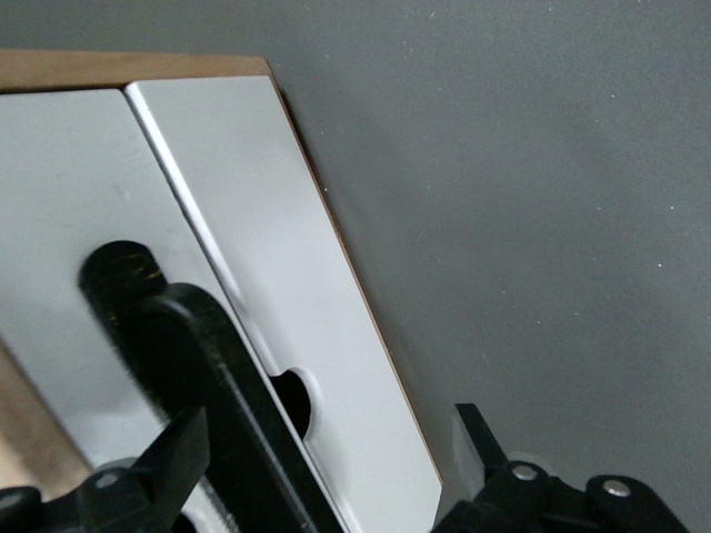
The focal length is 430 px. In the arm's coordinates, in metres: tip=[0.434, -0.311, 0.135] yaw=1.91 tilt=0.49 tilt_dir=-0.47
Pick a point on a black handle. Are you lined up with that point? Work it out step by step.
Black handle: at (200, 366)
Going straight down, the gripper lands at: (421, 281)
Gap right in the image: about -0.040 m
Gap up in the image: about 0.034 m (measured in the arm's xy plane; from this camera angle, the point appears below the landing spot)
Image right, in the arm's axes = (cos(yaw), sin(yaw)) = (cos(1.91), sin(1.91)) = (-0.333, 0.943)
Image up, in the arm's axes = (-sin(yaw), cos(yaw)) = (-0.943, -0.333)
Move = gap right * image right + gap up * image up = -0.040 * (-0.333, 0.943) + 0.034 * (-0.943, -0.333) = (-0.019, -0.049) m
Goal = tip + move = (0.434, -0.311) + (-0.019, -0.049) = (0.415, -0.360) m
Distance to move = sqrt((-0.019)^2 + (-0.049)^2) = 0.053 m
Lined up (within 0.02 m)? 0.053 >= 0.02, so no
